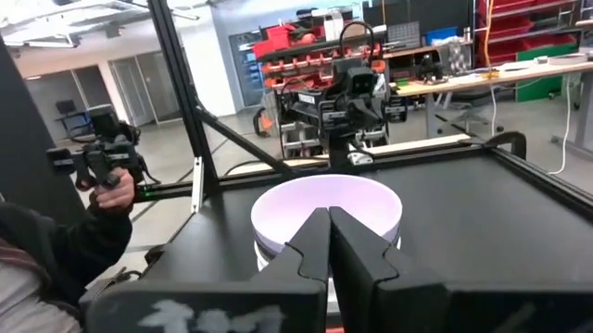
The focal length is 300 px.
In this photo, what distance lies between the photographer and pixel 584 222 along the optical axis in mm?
430

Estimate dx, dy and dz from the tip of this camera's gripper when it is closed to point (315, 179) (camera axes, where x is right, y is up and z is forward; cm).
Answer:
(1.1, 0.3, 24.8)

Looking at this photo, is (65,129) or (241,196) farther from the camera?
(65,129)

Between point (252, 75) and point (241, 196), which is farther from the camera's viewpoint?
point (252, 75)

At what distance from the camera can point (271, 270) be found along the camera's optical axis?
0.202ft

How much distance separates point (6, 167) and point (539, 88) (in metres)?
4.799

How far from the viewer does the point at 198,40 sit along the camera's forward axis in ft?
15.252

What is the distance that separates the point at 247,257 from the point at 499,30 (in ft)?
13.449

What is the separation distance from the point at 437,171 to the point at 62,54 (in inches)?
210.51

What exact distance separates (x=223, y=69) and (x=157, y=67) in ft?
3.186

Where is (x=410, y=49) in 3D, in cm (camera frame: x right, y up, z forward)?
(131.6, 137.1, 345.2)

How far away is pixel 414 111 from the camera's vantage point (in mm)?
3716

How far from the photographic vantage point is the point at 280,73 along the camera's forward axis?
2.176 m

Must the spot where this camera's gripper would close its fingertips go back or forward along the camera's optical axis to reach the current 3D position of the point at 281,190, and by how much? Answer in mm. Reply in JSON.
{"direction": "forward", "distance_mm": 231}

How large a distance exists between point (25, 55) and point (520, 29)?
20.520ft

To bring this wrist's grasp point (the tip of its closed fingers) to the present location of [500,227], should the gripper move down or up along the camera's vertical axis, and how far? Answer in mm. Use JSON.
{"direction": "down", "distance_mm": 74}

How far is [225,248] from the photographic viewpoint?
1.766 ft

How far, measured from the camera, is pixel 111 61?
14.460ft

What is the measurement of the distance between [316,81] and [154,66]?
3.448 m

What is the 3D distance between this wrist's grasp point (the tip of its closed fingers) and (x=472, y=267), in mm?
374

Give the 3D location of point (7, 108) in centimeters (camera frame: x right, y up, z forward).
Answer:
(-177.9, 36.0, 181.8)

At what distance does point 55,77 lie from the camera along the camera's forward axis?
13.527 feet

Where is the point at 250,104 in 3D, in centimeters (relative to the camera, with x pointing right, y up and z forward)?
(-77.8, 105.0, 495.7)

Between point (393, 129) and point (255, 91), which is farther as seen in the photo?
point (255, 91)

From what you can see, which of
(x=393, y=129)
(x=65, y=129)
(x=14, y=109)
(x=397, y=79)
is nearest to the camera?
(x=14, y=109)

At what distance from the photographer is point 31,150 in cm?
188.9

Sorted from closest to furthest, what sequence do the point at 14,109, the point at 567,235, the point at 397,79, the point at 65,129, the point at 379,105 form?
the point at 567,235, the point at 379,105, the point at 14,109, the point at 397,79, the point at 65,129
